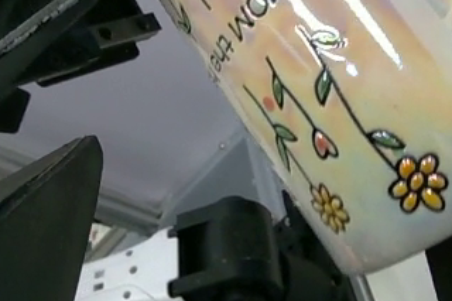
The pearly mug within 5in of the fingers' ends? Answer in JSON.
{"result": true}
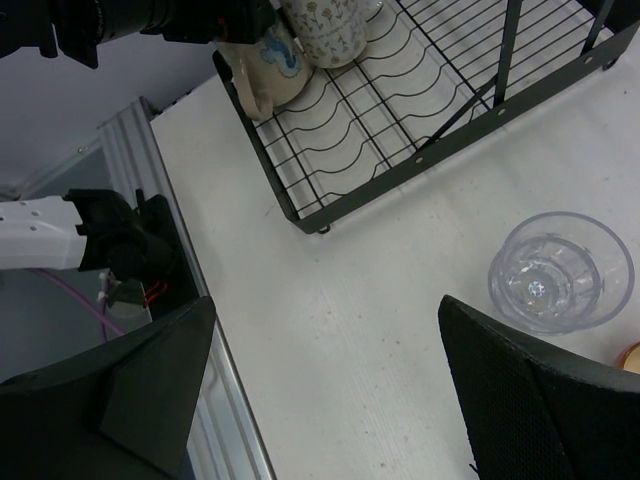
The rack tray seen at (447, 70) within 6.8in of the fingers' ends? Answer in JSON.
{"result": false}
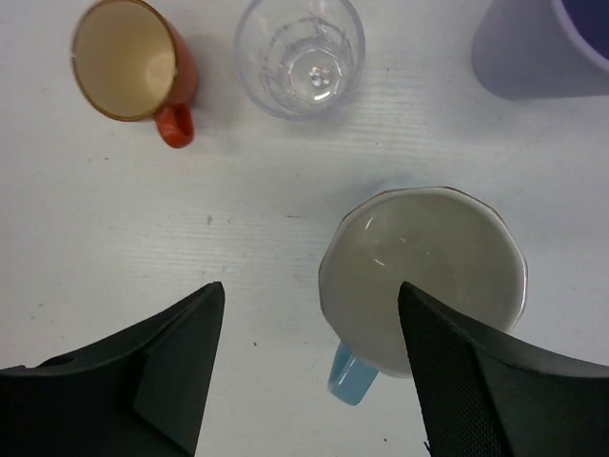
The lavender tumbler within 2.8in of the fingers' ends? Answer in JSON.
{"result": false}
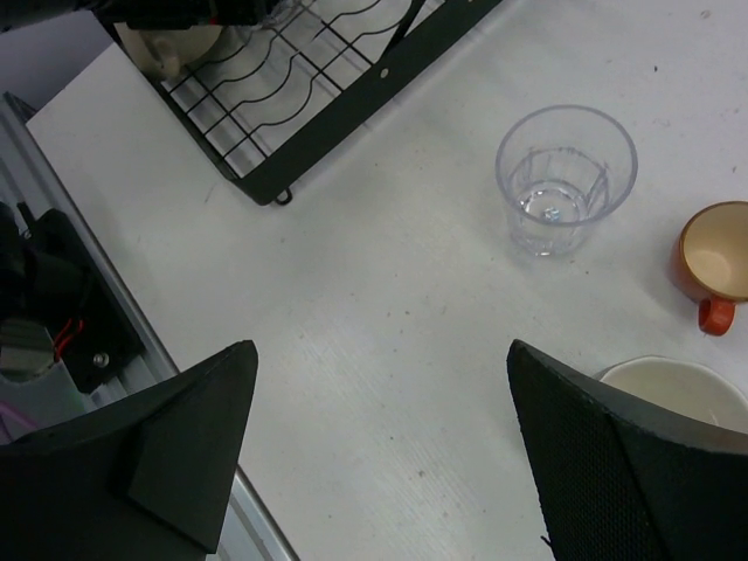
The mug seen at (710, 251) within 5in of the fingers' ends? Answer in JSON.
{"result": false}
